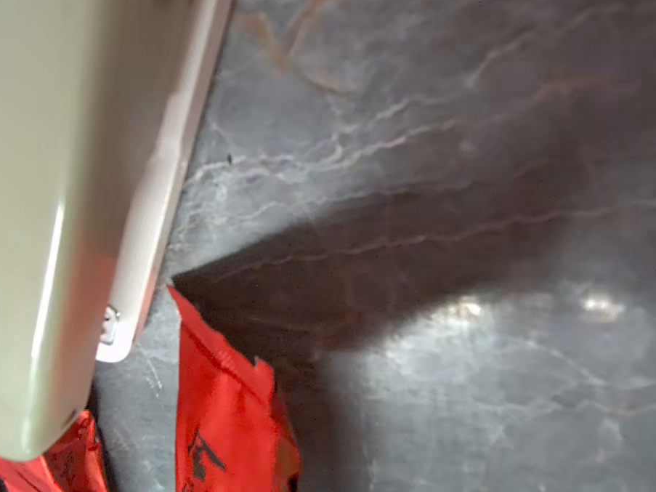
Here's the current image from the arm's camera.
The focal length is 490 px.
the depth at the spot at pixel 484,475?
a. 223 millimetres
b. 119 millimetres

b

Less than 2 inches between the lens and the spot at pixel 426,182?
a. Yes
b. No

b

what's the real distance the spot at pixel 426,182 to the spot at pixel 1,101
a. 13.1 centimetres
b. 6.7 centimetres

b

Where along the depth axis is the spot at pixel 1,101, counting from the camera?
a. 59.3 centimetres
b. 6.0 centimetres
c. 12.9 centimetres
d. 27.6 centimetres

b

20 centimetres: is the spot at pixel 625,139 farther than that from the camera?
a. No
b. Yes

a

